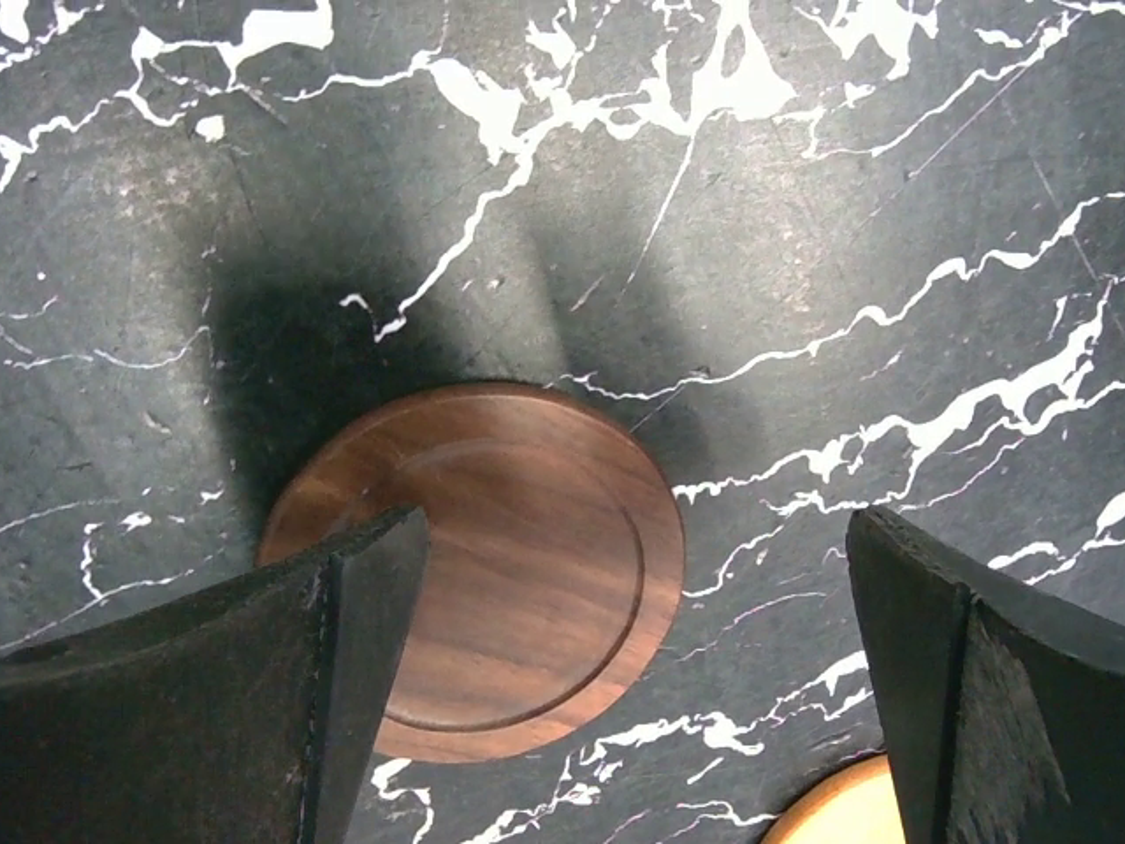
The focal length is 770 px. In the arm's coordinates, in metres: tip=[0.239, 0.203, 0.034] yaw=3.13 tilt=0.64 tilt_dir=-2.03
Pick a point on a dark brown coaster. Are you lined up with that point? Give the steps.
Dark brown coaster: pixel (537, 487)
Going straight down, the gripper lands at: (610, 490)
Error right in the picture ≈ -0.015 m
Error up in the picture ≈ 0.002 m
Picture right, in the arm's axes = (cos(yaw), sin(yaw)) = (cos(3.13), sin(3.13)) = (-1.000, 0.012)
Picture up, in the arm's axes = (-sin(yaw), cos(yaw)) = (-0.012, -1.000)
Move = error right × picture right + error up × picture up = -0.015 × (-1.000, 0.012) + 0.002 × (-0.012, -1.000) = (0.015, -0.002) m
New position = tip + move = (0.239, 0.203) + (0.015, -0.002) = (0.254, 0.201) m
Distance to move = √(0.015² + (-0.002)²) = 0.015 m
Lined up (within 0.02 m)? 0.015 < 0.02, so yes
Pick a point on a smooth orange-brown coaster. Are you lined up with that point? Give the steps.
Smooth orange-brown coaster: pixel (848, 807)
Going straight down, the gripper lands at: (610, 490)
Error right in the picture ≈ 0.070 m
Error up in the picture ≈ -0.112 m
Picture right, in the arm's axes = (cos(yaw), sin(yaw)) = (cos(3.13), sin(3.13)) = (-1.000, 0.012)
Picture up, in the arm's axes = (-sin(yaw), cos(yaw)) = (-0.012, -1.000)
Move = error right × picture right + error up × picture up = 0.070 × (-1.000, 0.012) + (-0.112) × (-0.012, -1.000) = (-0.069, 0.113) m
New position = tip + move = (0.239, 0.203) + (-0.069, 0.113) = (0.170, 0.316) m
Distance to move = √((-0.069)² + 0.113²) = 0.132 m
Lined up (within 0.02 m)? 0.132 ≥ 0.02, so no
